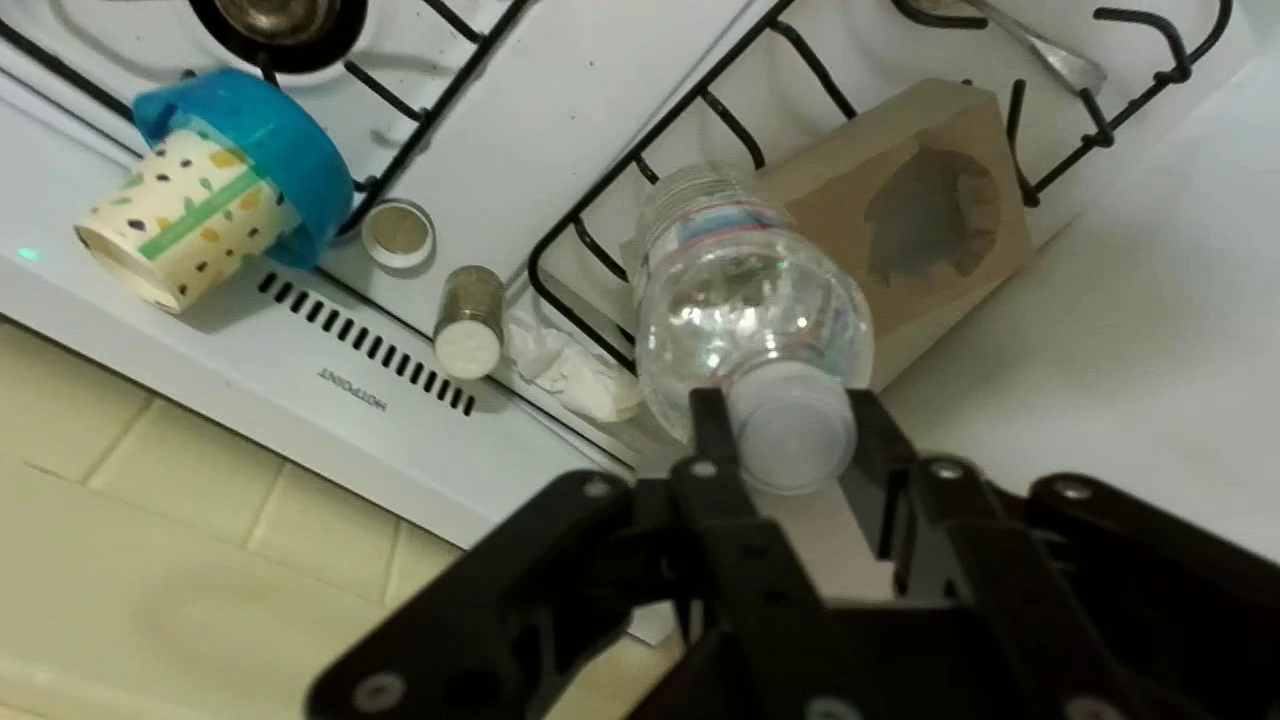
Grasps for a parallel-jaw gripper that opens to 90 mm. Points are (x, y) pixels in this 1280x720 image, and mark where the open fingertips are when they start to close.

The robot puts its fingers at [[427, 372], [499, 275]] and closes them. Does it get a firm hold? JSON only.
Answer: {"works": true}

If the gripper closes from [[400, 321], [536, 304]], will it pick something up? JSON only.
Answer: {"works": true}

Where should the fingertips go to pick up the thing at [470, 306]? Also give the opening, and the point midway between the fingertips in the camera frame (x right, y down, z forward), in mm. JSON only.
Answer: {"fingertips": [[421, 314], [520, 338]], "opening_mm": 63, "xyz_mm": [-111, -23, 467]}

